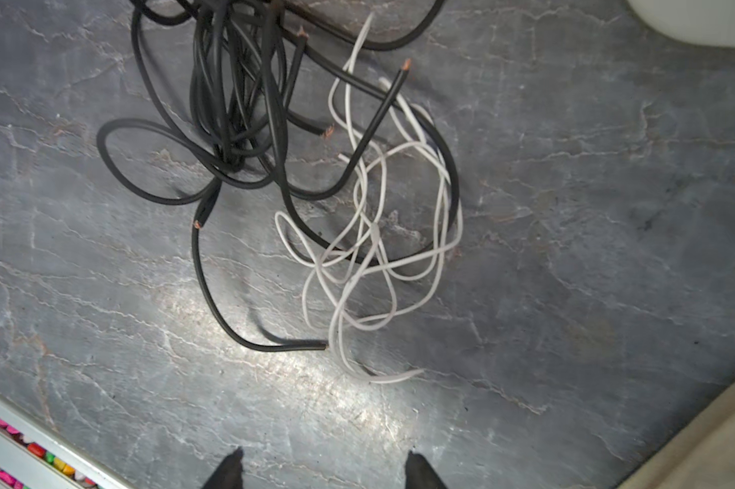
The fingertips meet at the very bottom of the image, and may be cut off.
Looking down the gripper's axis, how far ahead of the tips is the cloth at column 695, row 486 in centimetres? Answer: 3 cm
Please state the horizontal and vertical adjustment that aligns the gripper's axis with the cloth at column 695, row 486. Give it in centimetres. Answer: 16 cm to the right and 5 cm down
